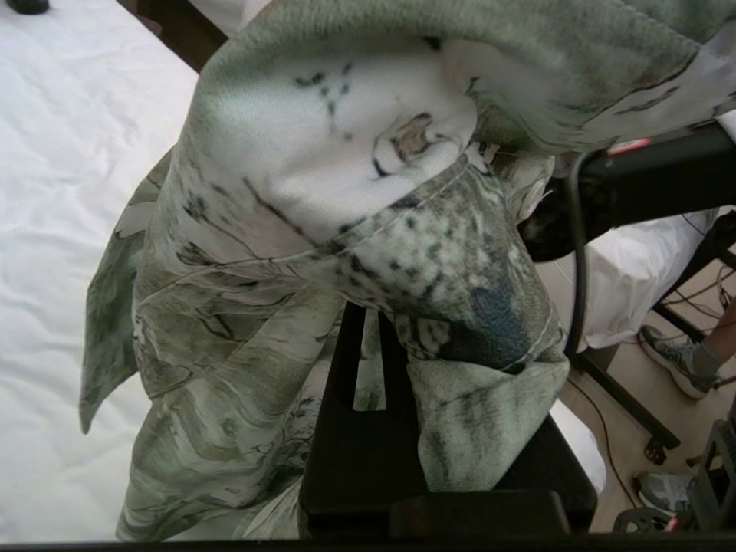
the surface at column 18, row 389 distance from viewpoint:
0.46m.
camera-to-surface at column 149, row 158 distance:
0.70m.
the surface at column 81, row 284 observed depth:
0.55m.
camera-nearest of the surface at column 93, row 31 and the surface at column 639, row 296:
The surface at column 93, row 31.
measured distance the surface at column 639, row 296 to the surface at column 18, row 389:
1.12m.
3D dist the surface at column 53, row 55 to the surface at column 93, row 31:
0.11m.
